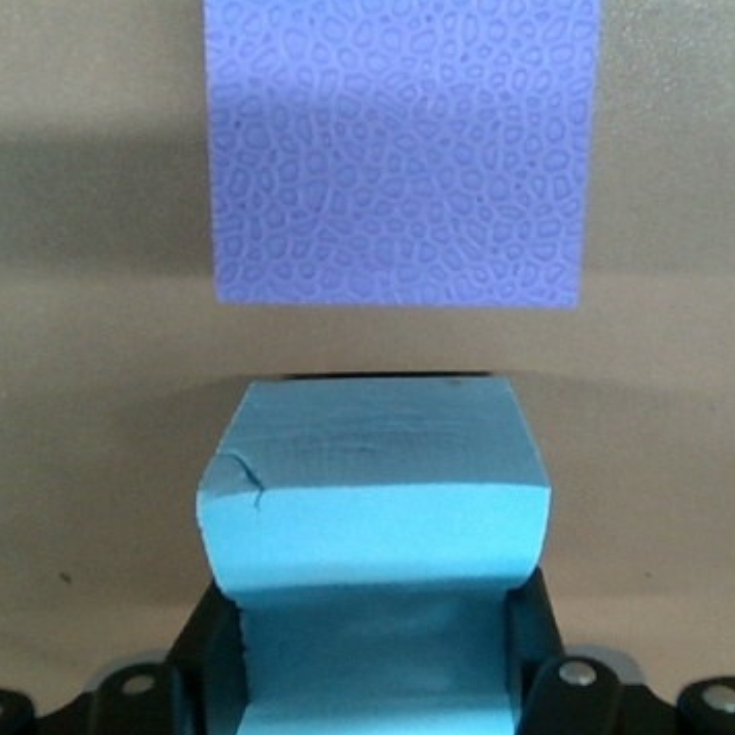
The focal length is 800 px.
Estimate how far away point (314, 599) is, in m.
0.143
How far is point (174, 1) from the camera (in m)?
0.168
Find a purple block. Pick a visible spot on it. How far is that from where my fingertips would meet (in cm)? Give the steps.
Where the fingertips would meet: at (380, 614), depth: about 16.4 cm
Purple block: at (401, 62), depth: about 11.4 cm
Ahead = object depth - fingertip depth = 11.4 - 16.4 = -5.0 cm
Right of the fingertips: about 0.6 cm
Down from the fingertips: about -9.7 cm
Straight-line distance = sqrt(ahead^2 + right^2 + down^2) = sqrt((-5.0)^2 + 0.6^2 + (-9.7)^2) = 10.9 cm
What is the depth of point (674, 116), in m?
0.179
